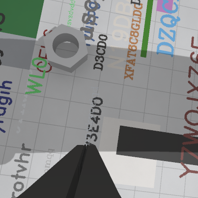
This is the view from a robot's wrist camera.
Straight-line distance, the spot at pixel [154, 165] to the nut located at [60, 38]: 0.162 m.
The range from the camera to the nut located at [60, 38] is 0.199 m.
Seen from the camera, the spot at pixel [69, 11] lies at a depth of 0.215 m.
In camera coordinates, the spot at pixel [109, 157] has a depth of 0.201 m.
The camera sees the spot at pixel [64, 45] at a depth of 0.210 m.
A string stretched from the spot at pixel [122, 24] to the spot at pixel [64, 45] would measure 0.069 m.
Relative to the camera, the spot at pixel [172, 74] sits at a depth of 0.217 m.
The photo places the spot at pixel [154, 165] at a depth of 0.204 m.
